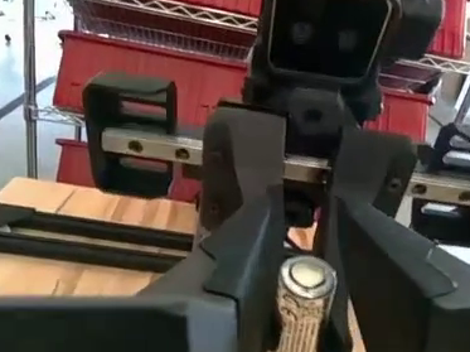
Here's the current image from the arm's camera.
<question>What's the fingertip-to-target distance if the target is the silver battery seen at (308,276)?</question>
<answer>~1.6 centimeters</answer>
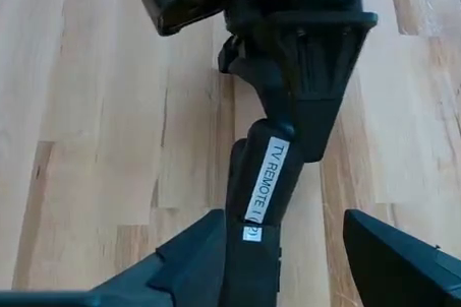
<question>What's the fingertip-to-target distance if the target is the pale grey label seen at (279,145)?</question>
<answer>~10.4 centimeters</answer>
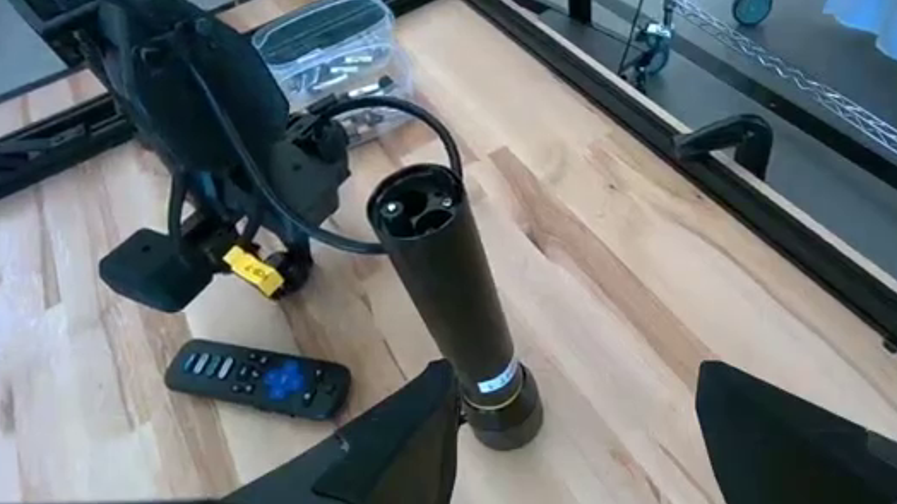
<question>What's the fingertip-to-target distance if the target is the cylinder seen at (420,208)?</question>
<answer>~12.2 centimeters</answer>
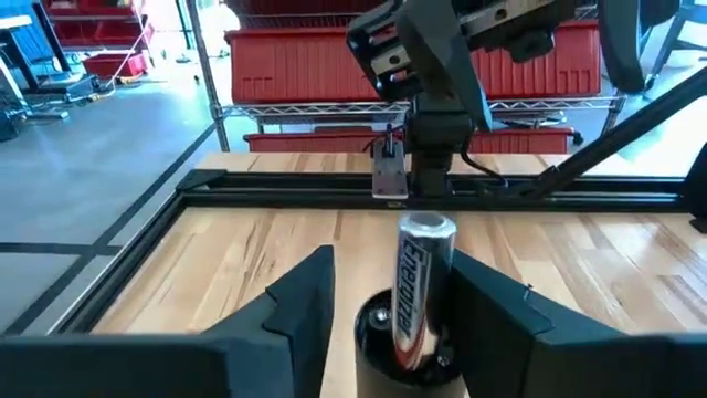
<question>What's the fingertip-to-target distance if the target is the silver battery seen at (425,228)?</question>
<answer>~2.5 centimeters</answer>
